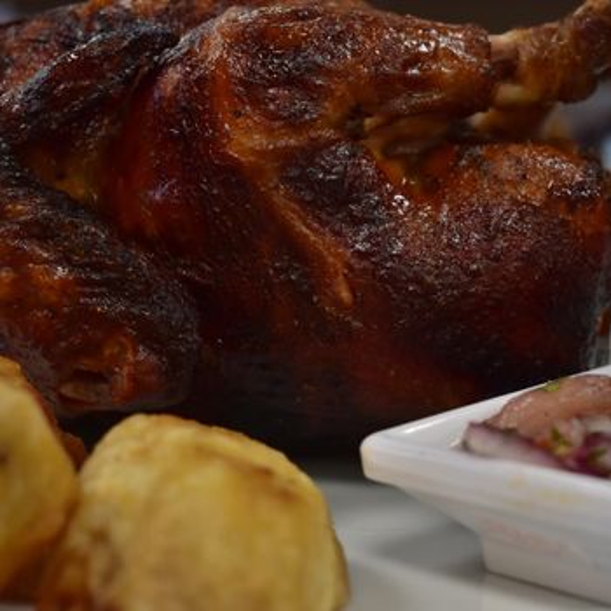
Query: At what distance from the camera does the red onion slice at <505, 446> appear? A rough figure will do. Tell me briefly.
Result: Measured from the camera, the red onion slice at <505, 446> is 19in away.
